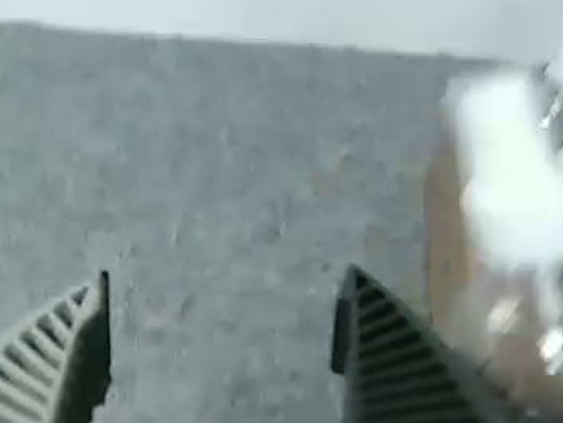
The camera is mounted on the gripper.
### What's the depth to the surface at <276, 53>?
(A) 447 millimetres (B) 713 millimetres
A

### What's the depth to the surface at <8, 142>?
(A) 679 millimetres (B) 369 millimetres
B

### What's the depth to the surface at <423, 200>?
(A) 395 millimetres (B) 150 millimetres (C) 92 millimetres (D) 243 millimetres
A

